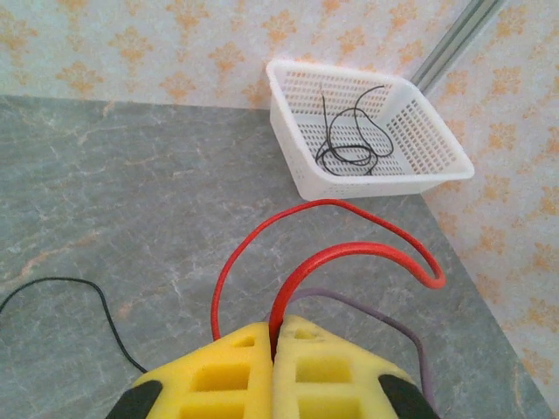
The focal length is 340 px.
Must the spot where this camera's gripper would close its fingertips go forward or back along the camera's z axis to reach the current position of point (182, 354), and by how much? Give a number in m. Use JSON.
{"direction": "forward", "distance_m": 0.285}

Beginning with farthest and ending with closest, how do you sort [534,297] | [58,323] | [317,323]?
[534,297] > [317,323] > [58,323]

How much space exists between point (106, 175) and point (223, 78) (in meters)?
0.254

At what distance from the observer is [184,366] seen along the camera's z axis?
6.7 centimetres

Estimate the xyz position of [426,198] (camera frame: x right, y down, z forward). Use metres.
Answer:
(0.332, -0.026, 0.750)

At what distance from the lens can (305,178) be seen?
51.3 centimetres

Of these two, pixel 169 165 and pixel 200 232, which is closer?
pixel 200 232

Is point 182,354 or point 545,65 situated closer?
point 182,354

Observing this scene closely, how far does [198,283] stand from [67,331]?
0.146 metres

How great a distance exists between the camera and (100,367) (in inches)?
13.63

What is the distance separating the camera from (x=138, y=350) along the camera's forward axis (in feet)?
1.200

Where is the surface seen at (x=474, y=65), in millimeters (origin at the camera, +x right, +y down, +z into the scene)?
(369, -269, 630)

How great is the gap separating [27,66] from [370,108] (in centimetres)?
60.7

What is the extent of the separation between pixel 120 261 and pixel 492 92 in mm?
665

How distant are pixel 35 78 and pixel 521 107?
75.6 cm

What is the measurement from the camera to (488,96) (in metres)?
0.614

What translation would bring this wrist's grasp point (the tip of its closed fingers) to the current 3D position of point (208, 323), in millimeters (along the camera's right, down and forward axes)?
(-81, 100, 313)

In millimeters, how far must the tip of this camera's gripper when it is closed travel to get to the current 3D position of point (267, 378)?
31

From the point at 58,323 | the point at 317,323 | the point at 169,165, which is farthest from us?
the point at 169,165

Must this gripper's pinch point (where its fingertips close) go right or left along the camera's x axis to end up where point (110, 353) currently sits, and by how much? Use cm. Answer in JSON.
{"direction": "left", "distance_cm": 17.3}

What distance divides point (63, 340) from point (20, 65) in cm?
37.2

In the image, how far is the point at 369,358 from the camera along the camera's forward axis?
0.226ft

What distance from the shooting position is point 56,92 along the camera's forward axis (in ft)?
1.664

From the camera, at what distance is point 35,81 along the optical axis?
19.07 inches

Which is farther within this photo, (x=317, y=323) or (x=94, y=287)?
(x=317, y=323)

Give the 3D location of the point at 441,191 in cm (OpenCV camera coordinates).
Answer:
(34.8, -3.9, 71.6)

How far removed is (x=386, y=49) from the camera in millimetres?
639
